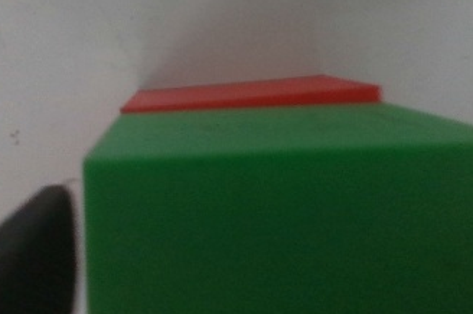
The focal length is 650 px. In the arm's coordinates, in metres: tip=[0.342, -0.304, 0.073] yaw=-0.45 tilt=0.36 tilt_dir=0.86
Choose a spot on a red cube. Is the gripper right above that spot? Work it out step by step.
Red cube: at (255, 95)
Spot straight below the gripper: (261, 220)
Gap right in the picture: about 0.005 m
Gap up in the picture: about 0.020 m
Picture right, in the arm's axes = (cos(yaw), sin(yaw)) = (cos(-0.45), sin(-0.45)) = (0.900, -0.435)
Picture up, in the arm's axes = (-sin(yaw), cos(yaw)) = (0.435, 0.900)
Move = gap right * picture right + gap up * picture up = 0.005 * (0.900, -0.435) + 0.020 * (0.435, 0.900) = (0.013, 0.016) m
Target = tip + move = (0.342, -0.304) + (0.013, 0.016) = (0.355, -0.288) m
Length of the move = sqrt(0.013^2 + 0.016^2) = 0.021 m
Lined up (within 0.02 m)? 0.021 >= 0.02, so no
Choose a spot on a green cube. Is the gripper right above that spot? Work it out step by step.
Green cube: at (306, 219)
Spot straight below the gripper: (261, 220)
Gap right in the picture: about 0.000 m
Gap up in the picture: about 0.012 m
Picture right, in the arm's axes = (cos(yaw), sin(yaw)) = (cos(-0.45), sin(-0.45)) = (0.900, -0.435)
Picture up, in the arm's axes = (-sin(yaw), cos(yaw)) = (0.435, 0.900)
Move = gap right * picture right + gap up * picture up = 0.000 * (0.900, -0.435) + 0.012 * (0.435, 0.900) = (0.005, 0.011) m
Target = tip + move = (0.342, -0.304) + (0.005, 0.011) = (0.347, -0.293) m
Length of the move = sqrt(0.005^2 + 0.011^2) = 0.012 m
Lined up (within 0.02 m)? 0.012 < 0.02, so yes
